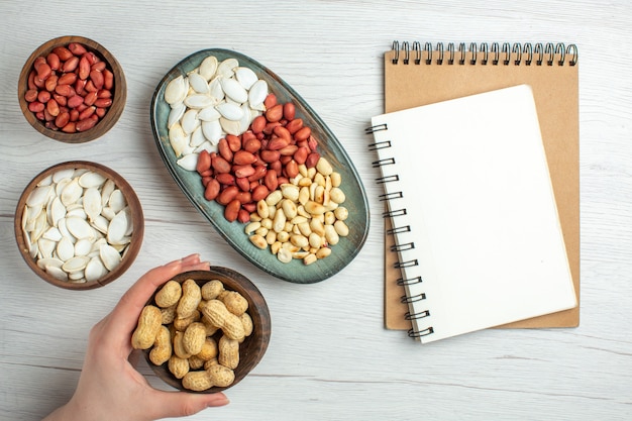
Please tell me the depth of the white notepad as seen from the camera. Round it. Roughly 0.73m.
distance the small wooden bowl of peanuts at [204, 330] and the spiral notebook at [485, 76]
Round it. Around 0.29m.
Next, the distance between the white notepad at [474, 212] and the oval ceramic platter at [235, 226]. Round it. Straight line: 0.18m.
